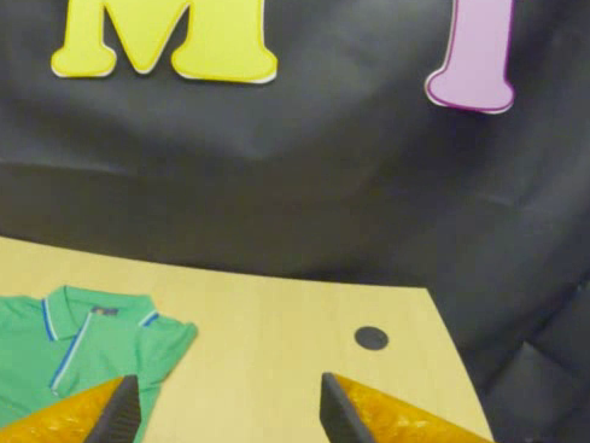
The surface at 174,185 vs the surface at 135,9: how much deeper into the scene is the first?
Roughly 5.2 inches
What's the depth of the surface at 76,267 in this frame?
Roughly 23.3 inches
Estimate the distance between the camera and the surface at 76,68.
Roughly 18.8 inches
how far the surface at 174,185 from the surface at 29,320
Roughly 12.9 inches
How much distance separates the camera from the surface at 274,134?
Roughly 21.5 inches
The surface at 38,439 is how far from the camera?
Roughly 3.0 inches
What is the distance between the surface at 76,68 and the surface at 274,134, measured point to point?
Roughly 13.0 inches
distance camera the surface at 29,320
Roughly 17.6 inches
